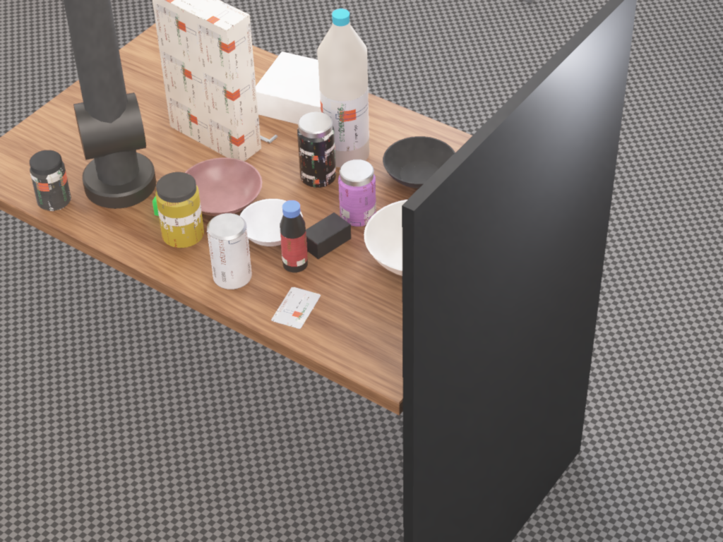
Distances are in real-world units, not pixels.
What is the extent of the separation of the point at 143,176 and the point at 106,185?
0.069 metres

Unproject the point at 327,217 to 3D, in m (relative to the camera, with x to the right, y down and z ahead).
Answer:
(-0.060, -0.095, 2.621)

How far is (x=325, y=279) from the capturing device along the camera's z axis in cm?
256.0

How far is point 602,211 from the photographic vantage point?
2.716 m

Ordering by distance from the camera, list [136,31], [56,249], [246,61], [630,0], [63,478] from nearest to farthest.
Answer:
1. [630,0]
2. [246,61]
3. [63,478]
4. [56,249]
5. [136,31]

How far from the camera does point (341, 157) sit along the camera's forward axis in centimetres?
275.6

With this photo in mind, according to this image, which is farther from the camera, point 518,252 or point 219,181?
point 219,181

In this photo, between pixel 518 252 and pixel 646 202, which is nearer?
pixel 518 252

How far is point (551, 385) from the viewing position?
2.873 metres

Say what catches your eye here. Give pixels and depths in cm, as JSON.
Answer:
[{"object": "card", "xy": [296, 308], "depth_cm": 251.2}, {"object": "bowl", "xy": [415, 159], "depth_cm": 277.5}]

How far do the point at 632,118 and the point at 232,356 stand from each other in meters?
1.342

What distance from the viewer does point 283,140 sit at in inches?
111.60

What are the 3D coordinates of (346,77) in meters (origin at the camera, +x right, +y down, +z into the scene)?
(-0.027, -0.339, 2.629)

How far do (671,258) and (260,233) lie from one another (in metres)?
1.385

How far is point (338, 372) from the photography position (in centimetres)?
240.7

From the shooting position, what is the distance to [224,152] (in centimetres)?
279.8

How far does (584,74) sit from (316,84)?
26.20 inches

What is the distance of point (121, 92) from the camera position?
258.7 cm
